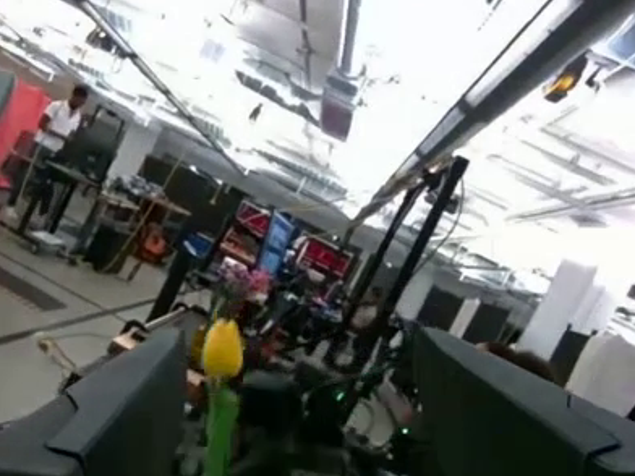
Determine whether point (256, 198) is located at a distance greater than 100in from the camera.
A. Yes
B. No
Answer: A
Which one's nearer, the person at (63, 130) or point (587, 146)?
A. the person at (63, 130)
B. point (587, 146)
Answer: B
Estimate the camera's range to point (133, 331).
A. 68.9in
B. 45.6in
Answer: A
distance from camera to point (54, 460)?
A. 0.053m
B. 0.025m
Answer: A
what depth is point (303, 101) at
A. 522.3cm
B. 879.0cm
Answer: A
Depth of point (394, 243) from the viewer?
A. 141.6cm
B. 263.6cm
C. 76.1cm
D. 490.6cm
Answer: B
